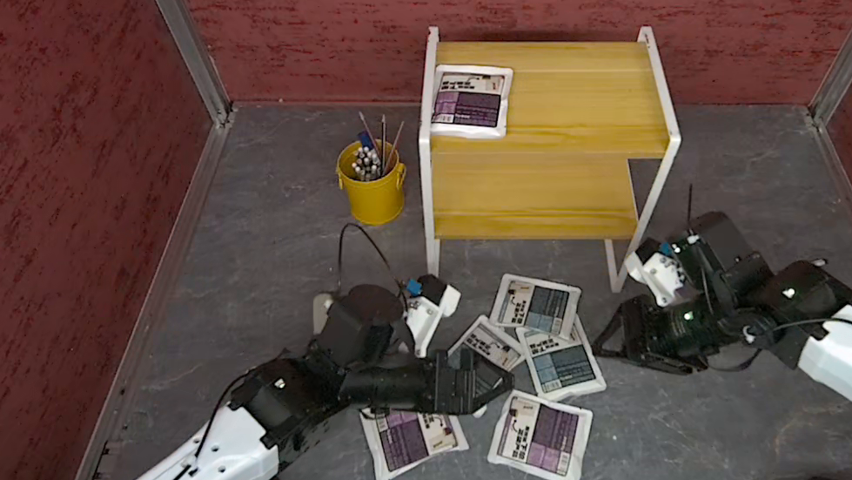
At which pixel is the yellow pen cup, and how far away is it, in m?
(379, 201), 1.027 m
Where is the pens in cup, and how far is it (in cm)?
(370, 164), 92.5 cm
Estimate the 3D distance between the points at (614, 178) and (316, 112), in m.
0.61
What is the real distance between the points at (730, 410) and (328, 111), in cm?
86.2
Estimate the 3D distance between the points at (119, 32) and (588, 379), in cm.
86.0
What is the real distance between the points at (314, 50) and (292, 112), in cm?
13.5
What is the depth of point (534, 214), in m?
0.88
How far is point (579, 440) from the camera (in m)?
0.83
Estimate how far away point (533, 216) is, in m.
0.88
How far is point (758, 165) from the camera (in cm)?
115.0
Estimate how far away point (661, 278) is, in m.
0.73
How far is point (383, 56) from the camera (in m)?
1.18
